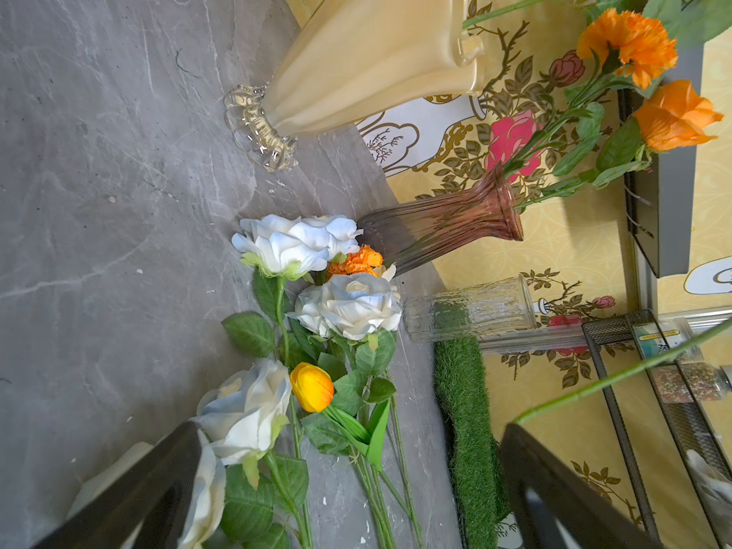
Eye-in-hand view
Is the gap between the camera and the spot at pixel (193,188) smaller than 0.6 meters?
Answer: Yep.
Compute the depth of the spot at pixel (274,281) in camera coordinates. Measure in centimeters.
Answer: About 29 centimeters.
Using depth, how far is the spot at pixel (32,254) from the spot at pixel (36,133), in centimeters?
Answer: About 7 centimeters.
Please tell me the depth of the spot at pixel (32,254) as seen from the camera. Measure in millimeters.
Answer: About 162 millimeters.
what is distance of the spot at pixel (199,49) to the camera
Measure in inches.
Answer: About 11 inches.
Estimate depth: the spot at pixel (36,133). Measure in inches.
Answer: About 7 inches.
